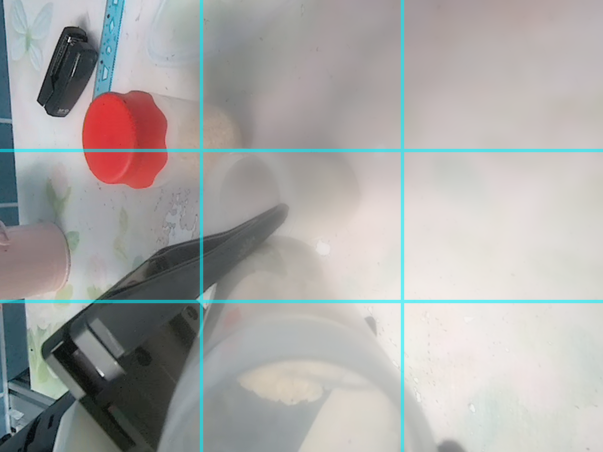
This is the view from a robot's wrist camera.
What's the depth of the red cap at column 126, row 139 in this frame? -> Roughly 32.5 centimeters.
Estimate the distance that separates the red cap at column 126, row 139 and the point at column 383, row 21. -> roughly 21.7 centimeters
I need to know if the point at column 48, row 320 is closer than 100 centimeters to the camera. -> Yes.
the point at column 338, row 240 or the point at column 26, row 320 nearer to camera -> Pretty sure it's the point at column 338, row 240.
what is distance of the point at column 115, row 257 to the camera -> The point at column 115, row 257 sits about 54.6 centimeters away.
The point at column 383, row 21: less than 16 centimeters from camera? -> No.
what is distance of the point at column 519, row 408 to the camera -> 33.2 centimeters, roughly.
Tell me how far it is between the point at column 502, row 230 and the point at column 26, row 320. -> Approximately 66.5 centimeters.
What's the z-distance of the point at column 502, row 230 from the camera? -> 32.6 centimeters.
